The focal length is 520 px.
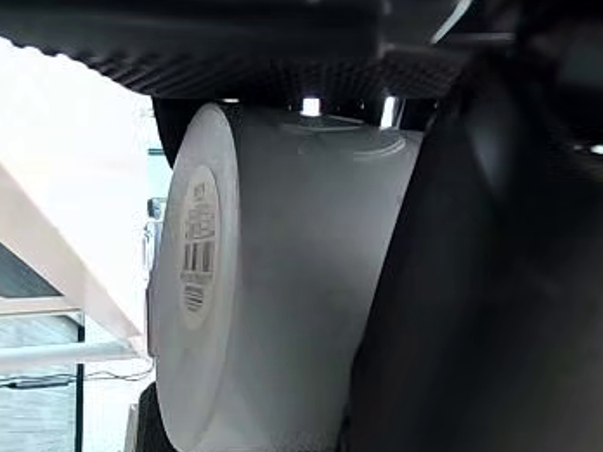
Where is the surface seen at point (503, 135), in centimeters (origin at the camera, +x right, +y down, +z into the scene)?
(1.8, -0.8, 4.6)

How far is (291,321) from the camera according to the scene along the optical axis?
0.074m

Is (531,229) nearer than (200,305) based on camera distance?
Yes

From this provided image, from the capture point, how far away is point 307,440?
75mm

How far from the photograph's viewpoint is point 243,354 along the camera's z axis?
0.073m

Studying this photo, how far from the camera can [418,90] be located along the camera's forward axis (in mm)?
79

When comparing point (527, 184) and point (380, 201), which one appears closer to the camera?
point (527, 184)

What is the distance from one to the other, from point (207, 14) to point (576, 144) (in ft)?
0.123

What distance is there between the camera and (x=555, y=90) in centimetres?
4.7

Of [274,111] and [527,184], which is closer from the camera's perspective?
[527,184]

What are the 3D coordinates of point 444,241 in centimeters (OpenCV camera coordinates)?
(1.5, 0.2, 5.3)

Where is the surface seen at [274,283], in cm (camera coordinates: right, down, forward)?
(-0.4, 0.8, 7.4)

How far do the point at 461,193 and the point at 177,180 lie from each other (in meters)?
0.057

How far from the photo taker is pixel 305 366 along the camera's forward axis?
0.243 ft

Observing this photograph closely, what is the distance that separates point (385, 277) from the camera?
65mm

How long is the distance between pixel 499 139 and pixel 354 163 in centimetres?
3.6

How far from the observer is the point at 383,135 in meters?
0.088

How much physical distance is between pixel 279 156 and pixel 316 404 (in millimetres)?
37

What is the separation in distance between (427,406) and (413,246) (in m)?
0.017

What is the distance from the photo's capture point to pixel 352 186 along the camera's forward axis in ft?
0.261
